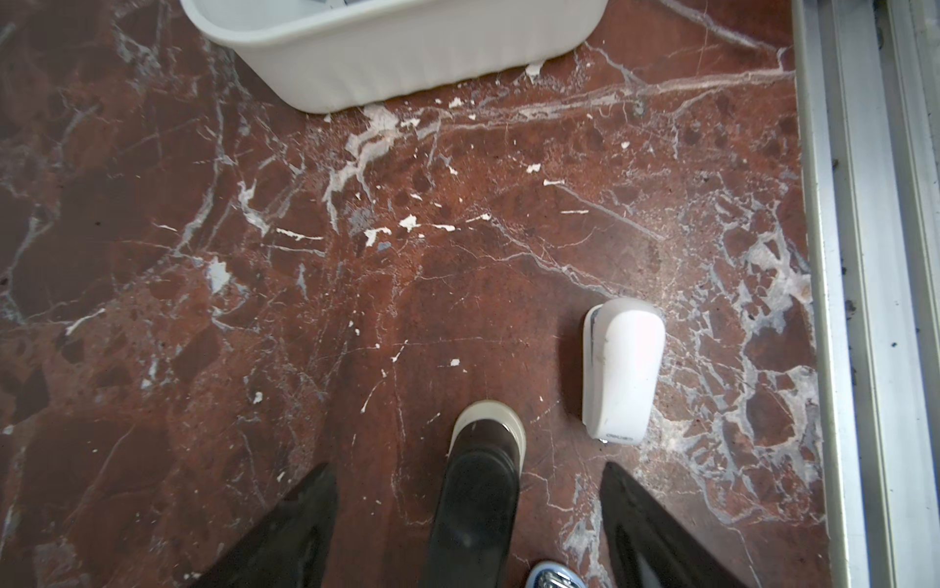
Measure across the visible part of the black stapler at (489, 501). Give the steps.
True span: about 2.6 cm
Endpoints: (441, 490), (517, 508)
Span in pixels = sqrt((517 - 441)^2 + (508 - 490)^2) = 78 px
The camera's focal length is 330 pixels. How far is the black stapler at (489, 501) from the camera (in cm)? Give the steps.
Depth = focal length * true span / span in pixels = 330 * 2.6 / 78 = 11.0 cm
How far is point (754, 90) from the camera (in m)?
0.197
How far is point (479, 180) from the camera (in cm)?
20.2
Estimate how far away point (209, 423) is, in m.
0.187
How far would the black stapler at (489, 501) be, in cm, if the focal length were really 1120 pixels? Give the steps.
Depth = focal length * true span / span in pixels = 1120 * 2.6 / 78 = 37.3 cm
